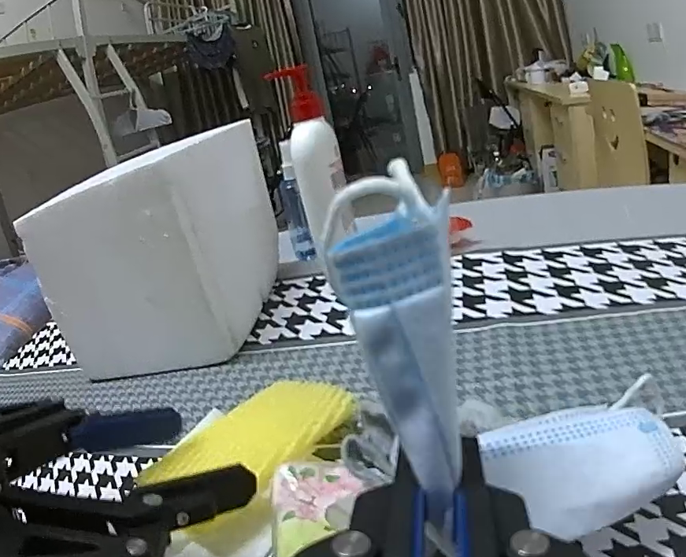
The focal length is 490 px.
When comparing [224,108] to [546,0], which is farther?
[224,108]

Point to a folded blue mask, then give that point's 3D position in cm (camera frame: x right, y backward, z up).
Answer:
[408, 341], at (1.2, -8.6, -1.1)

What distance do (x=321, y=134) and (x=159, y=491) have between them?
0.338 m

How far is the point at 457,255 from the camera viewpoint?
0.436 m

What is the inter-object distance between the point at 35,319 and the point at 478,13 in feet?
11.563

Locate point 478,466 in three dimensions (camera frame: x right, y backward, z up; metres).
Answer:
(0.029, -0.097, -0.041)

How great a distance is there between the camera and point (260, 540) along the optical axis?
0.195 m

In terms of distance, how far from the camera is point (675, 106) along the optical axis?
1.039 meters

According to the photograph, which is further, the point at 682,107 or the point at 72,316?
the point at 682,107

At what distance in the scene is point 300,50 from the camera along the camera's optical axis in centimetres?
371.9

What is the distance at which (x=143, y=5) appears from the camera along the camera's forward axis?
360.1 cm

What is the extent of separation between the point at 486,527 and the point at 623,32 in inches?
110.92

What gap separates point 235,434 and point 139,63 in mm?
3349

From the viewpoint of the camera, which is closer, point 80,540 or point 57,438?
point 80,540

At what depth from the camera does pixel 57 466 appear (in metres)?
0.293

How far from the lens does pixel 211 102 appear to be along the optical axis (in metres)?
3.901

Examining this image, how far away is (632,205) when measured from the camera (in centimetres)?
45.7

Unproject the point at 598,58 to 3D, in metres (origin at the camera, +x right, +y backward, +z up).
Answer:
(1.427, -2.350, 1.352)
